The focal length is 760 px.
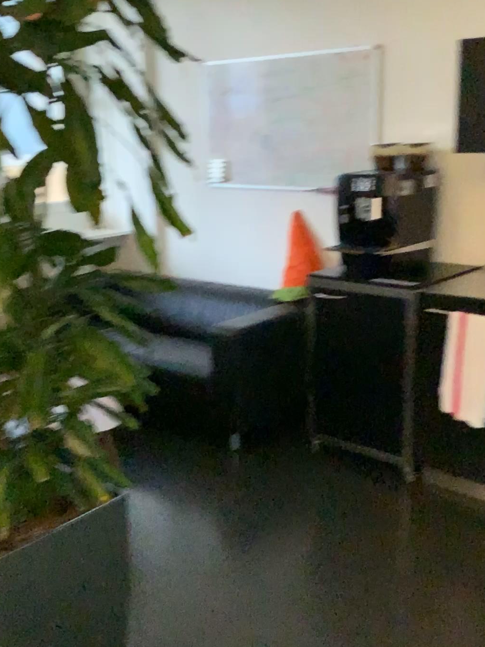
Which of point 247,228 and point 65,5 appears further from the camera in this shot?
point 247,228

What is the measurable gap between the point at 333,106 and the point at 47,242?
260cm

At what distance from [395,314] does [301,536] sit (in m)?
1.01

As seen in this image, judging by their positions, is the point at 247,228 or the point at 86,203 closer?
the point at 86,203

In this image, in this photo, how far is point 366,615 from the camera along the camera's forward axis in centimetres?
249

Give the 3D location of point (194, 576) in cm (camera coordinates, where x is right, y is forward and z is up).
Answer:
(-18, 274, -92)

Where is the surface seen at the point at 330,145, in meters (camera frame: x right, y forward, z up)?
(0.46, 3.96, 0.92)

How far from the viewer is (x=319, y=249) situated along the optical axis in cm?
412

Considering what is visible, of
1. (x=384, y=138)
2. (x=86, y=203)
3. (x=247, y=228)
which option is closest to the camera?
(x=86, y=203)

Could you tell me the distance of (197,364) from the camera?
12.1ft

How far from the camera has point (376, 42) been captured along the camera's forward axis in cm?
367

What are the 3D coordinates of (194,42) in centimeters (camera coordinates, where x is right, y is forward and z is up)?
(-28, 442, 162)

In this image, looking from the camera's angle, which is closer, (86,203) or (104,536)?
(86,203)

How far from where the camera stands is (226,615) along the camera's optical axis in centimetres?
251

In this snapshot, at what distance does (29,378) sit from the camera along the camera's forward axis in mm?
1597

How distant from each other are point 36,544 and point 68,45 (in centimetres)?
100

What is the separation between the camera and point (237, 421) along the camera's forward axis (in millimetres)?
3748

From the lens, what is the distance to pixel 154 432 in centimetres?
401

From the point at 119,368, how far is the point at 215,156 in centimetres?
303

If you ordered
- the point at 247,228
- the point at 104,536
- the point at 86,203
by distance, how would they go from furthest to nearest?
the point at 247,228
the point at 104,536
the point at 86,203

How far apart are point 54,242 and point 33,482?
1.65ft

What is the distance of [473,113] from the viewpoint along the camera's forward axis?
3068 millimetres

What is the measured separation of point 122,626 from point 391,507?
159cm
